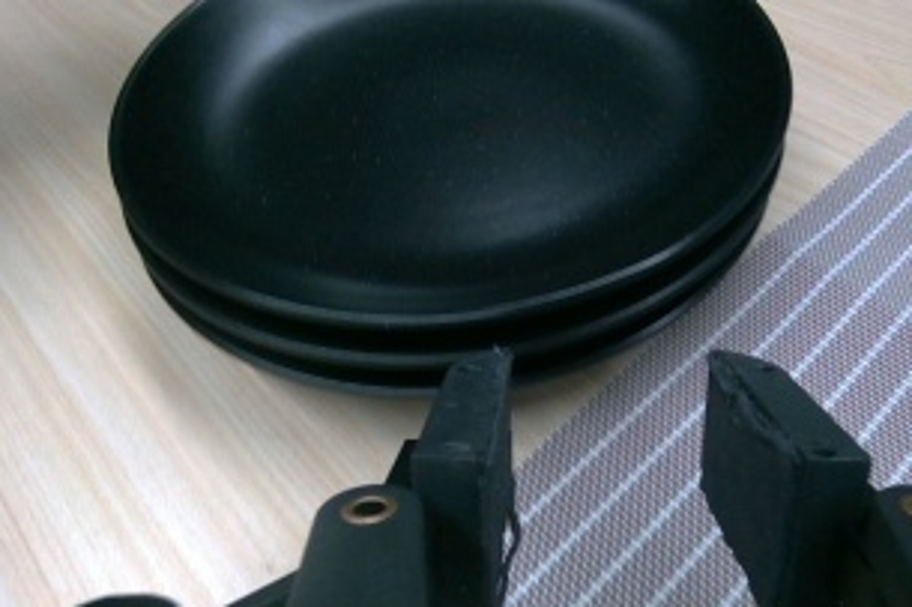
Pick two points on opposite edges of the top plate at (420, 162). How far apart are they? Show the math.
Physical span: about 19.0 cm
Edges: (112, 162), (772, 162)
Apparent span = 772 - 112 = 660 px
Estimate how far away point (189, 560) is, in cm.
16.8
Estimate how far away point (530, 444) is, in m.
0.18
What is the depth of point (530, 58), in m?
0.25
